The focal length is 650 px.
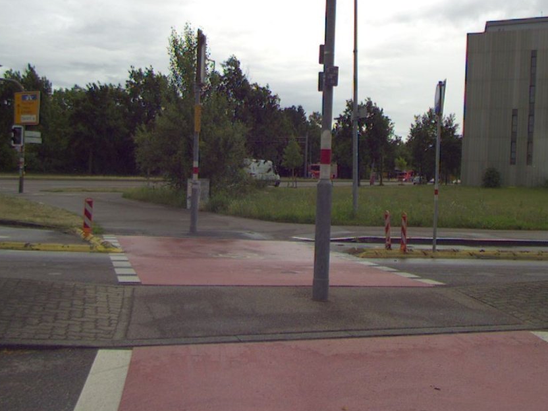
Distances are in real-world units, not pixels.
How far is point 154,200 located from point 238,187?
405 centimetres

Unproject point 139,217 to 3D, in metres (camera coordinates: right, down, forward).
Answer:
(-3.49, 0.28, 16.70)

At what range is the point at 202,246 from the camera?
1103cm

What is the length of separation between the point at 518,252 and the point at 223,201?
9.61 metres

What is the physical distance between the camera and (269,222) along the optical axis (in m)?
16.4

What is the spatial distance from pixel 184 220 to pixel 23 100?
1883 cm

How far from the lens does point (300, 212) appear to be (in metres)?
18.2

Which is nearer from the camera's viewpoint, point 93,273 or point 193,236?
point 93,273

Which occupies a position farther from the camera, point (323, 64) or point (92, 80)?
point (92, 80)

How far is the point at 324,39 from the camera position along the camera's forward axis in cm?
663

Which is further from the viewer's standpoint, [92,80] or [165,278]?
[92,80]

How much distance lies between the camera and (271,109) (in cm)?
5291

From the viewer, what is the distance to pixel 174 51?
22.8m

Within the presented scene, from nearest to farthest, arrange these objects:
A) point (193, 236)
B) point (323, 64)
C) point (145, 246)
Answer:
point (323, 64) → point (145, 246) → point (193, 236)

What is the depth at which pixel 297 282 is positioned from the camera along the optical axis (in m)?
7.46

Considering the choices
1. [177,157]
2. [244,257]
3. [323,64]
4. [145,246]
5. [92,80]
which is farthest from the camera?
[92,80]

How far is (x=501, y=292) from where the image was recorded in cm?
738

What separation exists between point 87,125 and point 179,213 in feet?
195

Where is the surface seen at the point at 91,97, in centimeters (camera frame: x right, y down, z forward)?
(-2132, -1210, 7444)

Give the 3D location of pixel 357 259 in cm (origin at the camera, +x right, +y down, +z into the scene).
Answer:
(125, 78, 989)

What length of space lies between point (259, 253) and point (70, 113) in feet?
221

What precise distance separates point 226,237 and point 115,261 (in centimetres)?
451

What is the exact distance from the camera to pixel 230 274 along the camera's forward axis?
7.91 metres
